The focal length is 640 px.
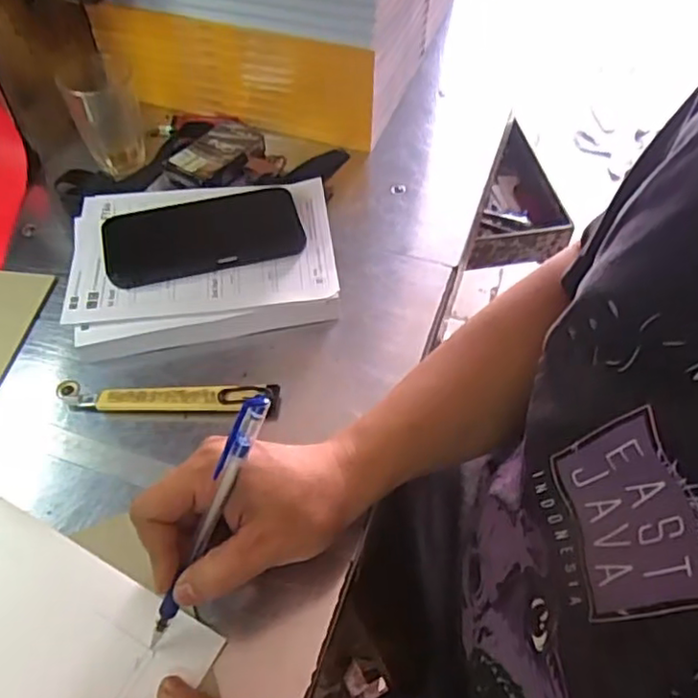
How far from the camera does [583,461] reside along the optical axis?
255mm

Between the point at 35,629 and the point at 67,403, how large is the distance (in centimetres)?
15.7

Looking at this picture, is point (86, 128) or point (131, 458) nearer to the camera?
point (131, 458)

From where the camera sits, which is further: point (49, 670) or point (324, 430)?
point (324, 430)

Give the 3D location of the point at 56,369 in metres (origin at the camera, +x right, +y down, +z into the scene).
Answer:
(-0.226, 0.016, 0.492)

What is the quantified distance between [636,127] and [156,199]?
1701mm

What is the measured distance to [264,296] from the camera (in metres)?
0.505

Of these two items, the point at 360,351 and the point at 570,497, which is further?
the point at 360,351

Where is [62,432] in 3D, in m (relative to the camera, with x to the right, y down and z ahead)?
(-0.205, 0.060, 0.457)

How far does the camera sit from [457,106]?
182.5 cm

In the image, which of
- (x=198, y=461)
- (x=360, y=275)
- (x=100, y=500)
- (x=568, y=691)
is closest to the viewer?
(x=568, y=691)

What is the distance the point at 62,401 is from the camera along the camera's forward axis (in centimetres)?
46.9

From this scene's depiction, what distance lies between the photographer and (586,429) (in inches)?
9.80

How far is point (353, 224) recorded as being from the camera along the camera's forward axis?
589mm

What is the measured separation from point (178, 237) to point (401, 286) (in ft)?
0.631

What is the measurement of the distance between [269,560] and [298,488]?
1.63 inches

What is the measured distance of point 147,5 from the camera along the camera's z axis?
609mm

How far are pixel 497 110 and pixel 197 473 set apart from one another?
1789 millimetres

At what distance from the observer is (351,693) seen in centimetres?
90.7

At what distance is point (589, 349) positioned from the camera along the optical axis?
253 millimetres

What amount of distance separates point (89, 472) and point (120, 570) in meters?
0.078

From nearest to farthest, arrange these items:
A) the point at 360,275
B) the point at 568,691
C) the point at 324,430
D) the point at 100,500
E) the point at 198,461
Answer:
the point at 568,691, the point at 198,461, the point at 100,500, the point at 324,430, the point at 360,275

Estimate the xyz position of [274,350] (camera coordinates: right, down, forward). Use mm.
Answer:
(-59, 1, 509)
